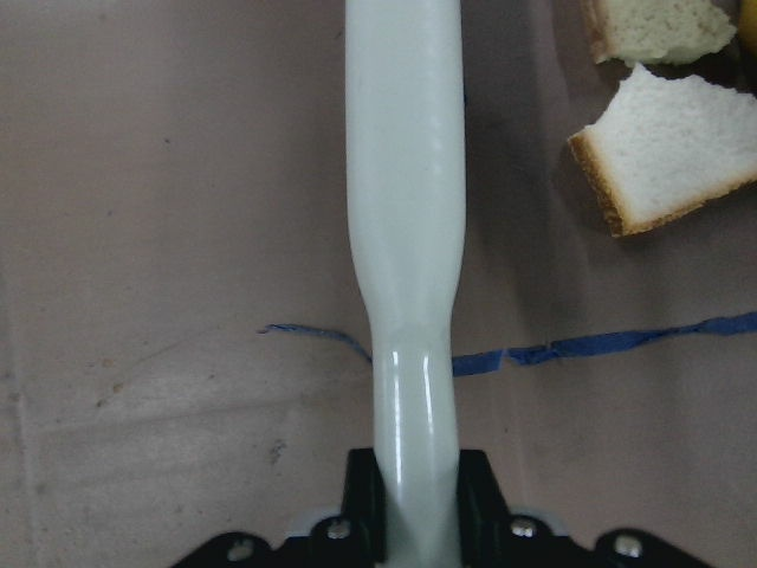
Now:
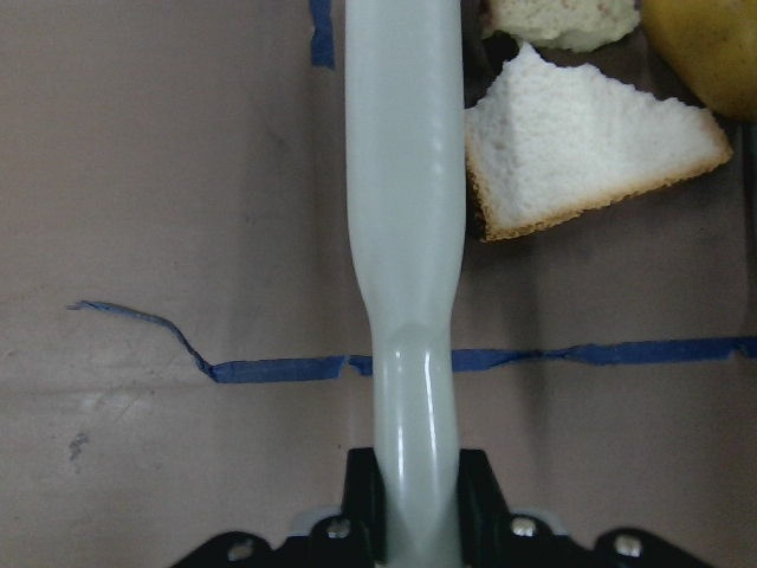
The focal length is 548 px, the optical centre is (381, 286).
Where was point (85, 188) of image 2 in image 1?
[262, 228]
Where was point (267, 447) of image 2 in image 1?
hidden
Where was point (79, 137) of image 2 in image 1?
[252, 185]
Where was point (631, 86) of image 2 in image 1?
[733, 90]
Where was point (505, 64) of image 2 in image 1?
[621, 83]
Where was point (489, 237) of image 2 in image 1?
[625, 232]
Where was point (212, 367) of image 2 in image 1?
hidden
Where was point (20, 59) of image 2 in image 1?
[194, 123]
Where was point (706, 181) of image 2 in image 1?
out of view
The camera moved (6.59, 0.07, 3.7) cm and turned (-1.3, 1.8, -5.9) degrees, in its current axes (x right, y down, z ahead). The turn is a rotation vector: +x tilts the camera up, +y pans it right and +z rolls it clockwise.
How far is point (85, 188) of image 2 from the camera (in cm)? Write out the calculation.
Same point in image 1: (262, 228)
Lens distortion: small
Without the rotation = (262, 228) rotated by (1.3, -1.8, 5.9) degrees = (251, 202)
Shift in x = 251 − 85 = 166 px
Pixels from centre = 251 − 381 = -130 px
Depth = (focal length × move right − pixels from centre × move ahead) ÷ shift = (548 × 6.59 − (-130) × 3.7) ÷ 166 = (3611.32 − (-481)) ÷ 166 = 4092.32 ÷ 166 = 24.7 cm
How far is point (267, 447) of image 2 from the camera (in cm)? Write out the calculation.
Same point in image 1: hidden, so can't triangulate
Estimated depth ≈ 24.4 cm
